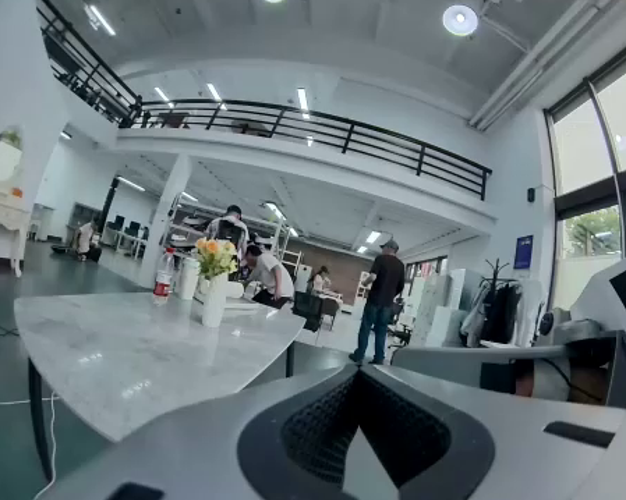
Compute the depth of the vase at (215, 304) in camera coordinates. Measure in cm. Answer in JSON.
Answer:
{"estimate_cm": 74}
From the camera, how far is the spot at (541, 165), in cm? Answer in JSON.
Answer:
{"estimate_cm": 181}
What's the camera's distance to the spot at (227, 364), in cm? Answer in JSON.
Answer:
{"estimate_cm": 50}
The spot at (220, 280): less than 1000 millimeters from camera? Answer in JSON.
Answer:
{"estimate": true}
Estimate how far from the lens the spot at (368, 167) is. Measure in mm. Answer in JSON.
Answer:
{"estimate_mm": 2990}
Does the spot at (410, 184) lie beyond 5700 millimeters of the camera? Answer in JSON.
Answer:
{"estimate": false}
